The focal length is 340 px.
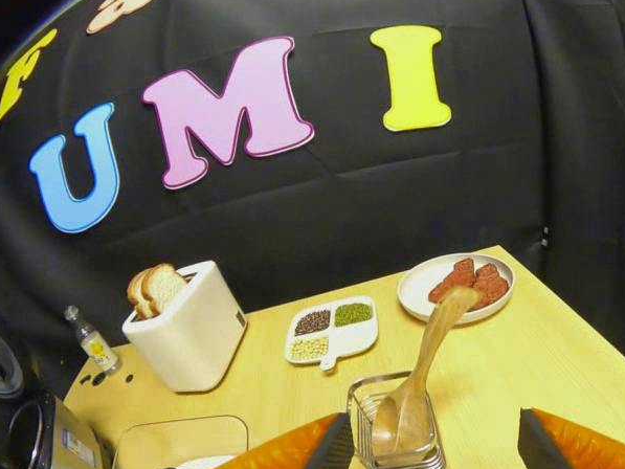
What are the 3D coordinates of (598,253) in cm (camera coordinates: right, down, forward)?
(71.4, 3.7, 62.7)

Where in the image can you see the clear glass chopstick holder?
(409, 464)

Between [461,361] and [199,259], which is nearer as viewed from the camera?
[461,361]

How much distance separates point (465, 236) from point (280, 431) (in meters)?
0.694

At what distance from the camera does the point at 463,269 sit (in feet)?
1.826

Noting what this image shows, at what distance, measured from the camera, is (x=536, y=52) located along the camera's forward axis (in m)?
0.651

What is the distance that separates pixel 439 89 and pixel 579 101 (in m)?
0.362

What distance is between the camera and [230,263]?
30.61 inches

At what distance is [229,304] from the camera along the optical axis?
63.5cm

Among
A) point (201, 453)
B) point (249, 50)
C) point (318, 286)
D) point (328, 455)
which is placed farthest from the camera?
point (318, 286)

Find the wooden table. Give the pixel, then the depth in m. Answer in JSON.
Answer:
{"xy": [513, 377], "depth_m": 0.307}

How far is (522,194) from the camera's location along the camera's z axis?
2.564 feet

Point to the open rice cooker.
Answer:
[47,451]

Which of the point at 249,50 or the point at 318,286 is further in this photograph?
the point at 318,286

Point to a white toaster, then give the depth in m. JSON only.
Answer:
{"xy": [188, 331], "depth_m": 0.490}

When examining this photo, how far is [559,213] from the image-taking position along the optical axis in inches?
28.92

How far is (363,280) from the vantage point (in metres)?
0.817

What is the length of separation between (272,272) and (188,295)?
29.4 centimetres

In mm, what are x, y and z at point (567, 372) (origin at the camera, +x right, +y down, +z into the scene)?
(282, 180, 272)

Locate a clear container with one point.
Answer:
(177, 436)

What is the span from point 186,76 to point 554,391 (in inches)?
35.84

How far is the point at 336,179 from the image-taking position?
0.746m

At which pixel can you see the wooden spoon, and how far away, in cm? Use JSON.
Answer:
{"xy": [436, 332], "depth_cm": 23.2}
